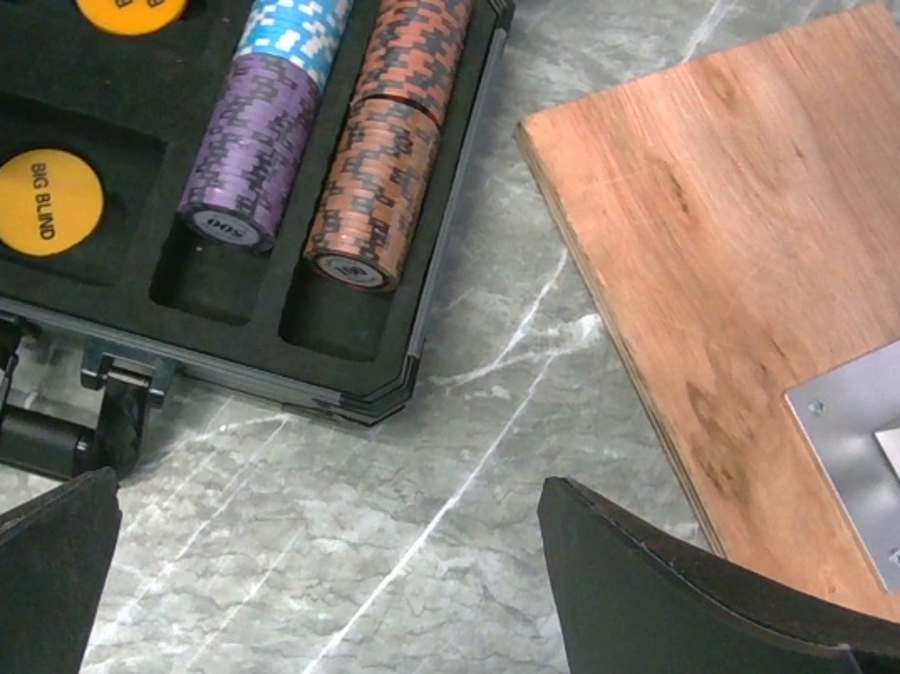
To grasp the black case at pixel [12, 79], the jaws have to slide left.
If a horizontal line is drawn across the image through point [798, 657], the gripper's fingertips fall above it.
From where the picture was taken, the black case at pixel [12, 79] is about 29.2cm away.
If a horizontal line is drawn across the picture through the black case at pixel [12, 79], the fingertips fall below it.
